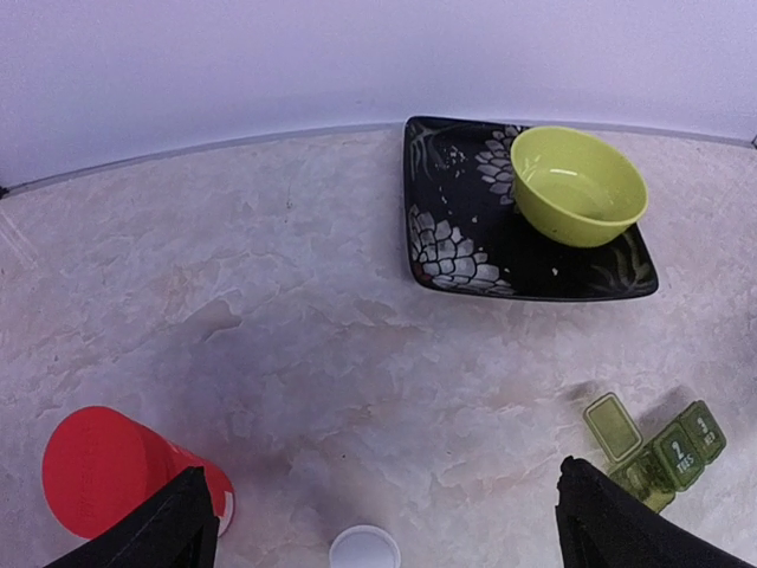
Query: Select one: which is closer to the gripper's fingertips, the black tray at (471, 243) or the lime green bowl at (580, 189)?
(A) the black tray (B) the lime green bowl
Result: A
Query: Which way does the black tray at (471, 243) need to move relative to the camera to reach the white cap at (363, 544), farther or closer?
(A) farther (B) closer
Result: B
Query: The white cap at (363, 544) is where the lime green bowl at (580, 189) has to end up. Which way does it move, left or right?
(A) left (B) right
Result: A
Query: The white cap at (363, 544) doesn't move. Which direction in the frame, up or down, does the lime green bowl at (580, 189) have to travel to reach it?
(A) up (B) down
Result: B
